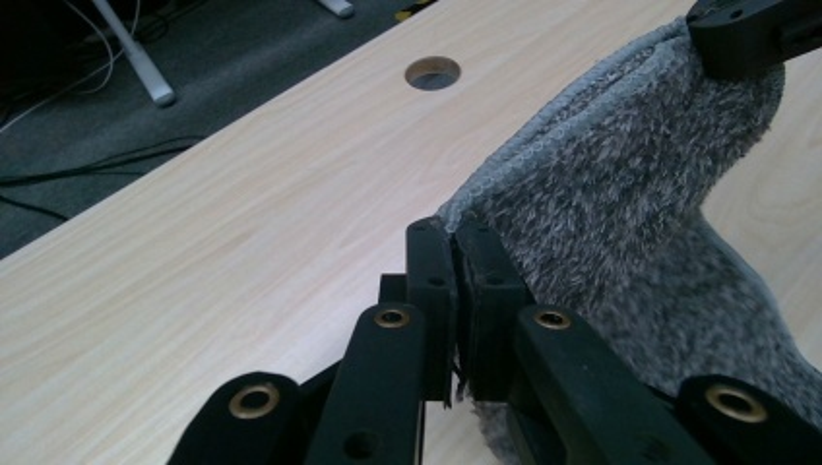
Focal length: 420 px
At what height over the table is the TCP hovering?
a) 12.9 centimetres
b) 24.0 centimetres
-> a) 12.9 centimetres
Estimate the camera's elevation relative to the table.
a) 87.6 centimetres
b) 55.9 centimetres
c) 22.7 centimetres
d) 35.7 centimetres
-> c) 22.7 centimetres
